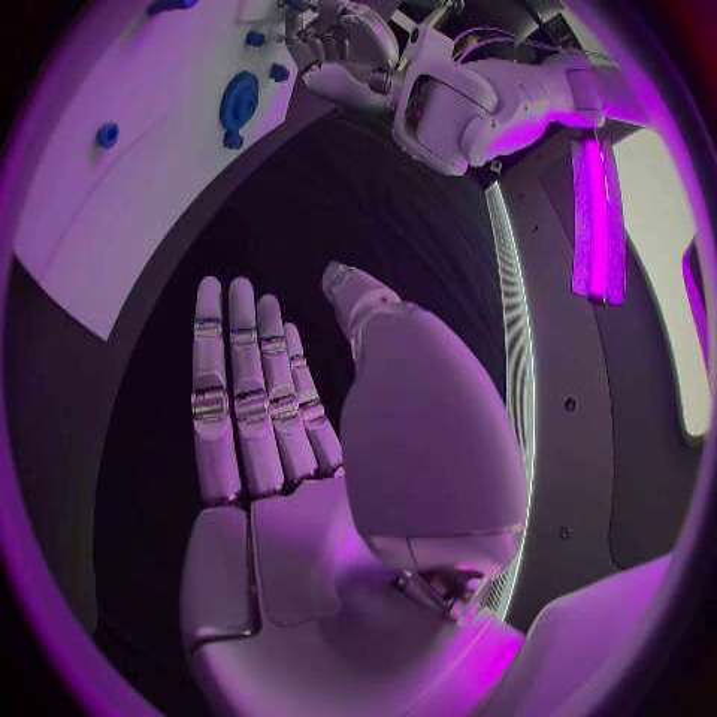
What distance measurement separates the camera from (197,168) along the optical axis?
148 millimetres

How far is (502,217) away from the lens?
1.732 m
